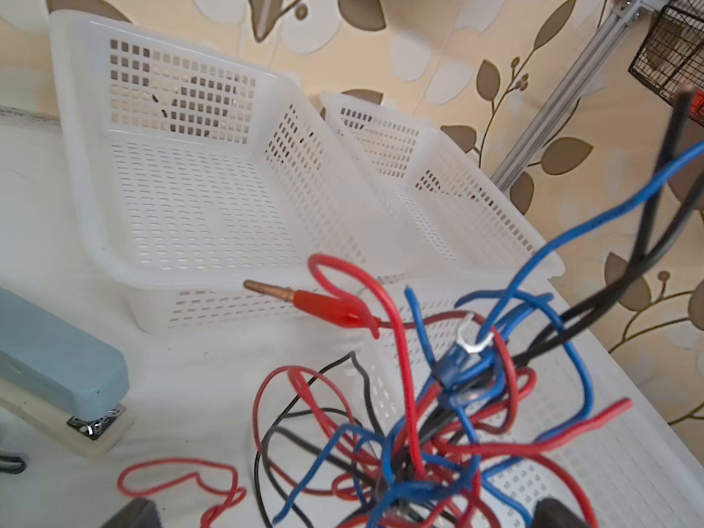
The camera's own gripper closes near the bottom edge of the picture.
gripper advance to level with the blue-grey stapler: 0.119 meters
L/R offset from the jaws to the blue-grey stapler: 0.186 meters to the left
